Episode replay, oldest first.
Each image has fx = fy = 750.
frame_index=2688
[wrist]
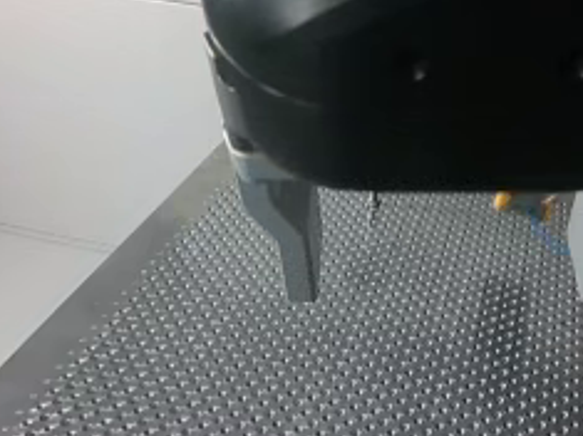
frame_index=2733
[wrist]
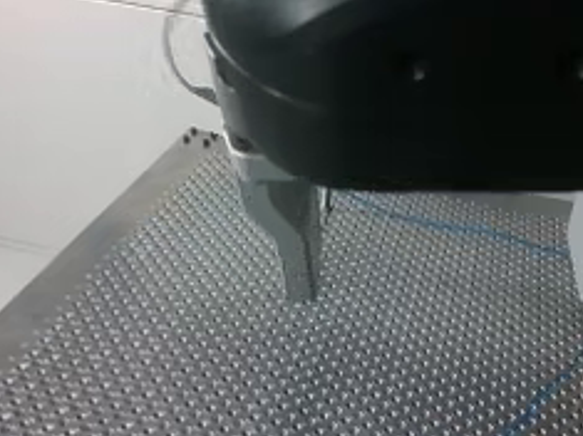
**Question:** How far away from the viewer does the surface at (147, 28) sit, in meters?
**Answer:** 1.65 m

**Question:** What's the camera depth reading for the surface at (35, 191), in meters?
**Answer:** 1.95 m

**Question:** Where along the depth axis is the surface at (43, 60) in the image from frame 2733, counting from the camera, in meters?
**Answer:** 1.76 m

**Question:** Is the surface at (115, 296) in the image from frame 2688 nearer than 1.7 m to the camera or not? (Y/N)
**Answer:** Y

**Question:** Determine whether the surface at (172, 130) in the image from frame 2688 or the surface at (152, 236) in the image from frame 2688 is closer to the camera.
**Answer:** the surface at (152, 236) in the image from frame 2688

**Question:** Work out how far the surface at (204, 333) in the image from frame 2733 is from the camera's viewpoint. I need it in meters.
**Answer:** 0.77 m

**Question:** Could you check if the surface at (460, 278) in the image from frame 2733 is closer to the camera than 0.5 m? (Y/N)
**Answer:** N

